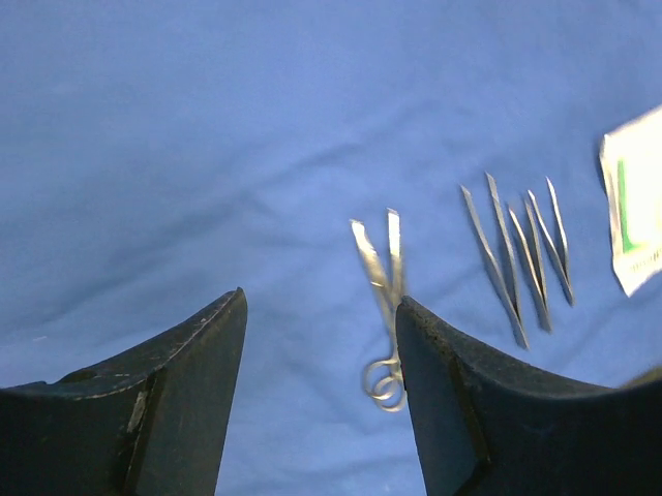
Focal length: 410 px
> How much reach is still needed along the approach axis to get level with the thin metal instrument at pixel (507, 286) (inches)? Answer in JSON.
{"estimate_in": 3.3}
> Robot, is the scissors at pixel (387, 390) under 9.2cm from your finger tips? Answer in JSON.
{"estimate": false}
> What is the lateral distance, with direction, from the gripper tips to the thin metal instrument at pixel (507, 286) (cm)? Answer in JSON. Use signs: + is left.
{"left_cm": -13.0}
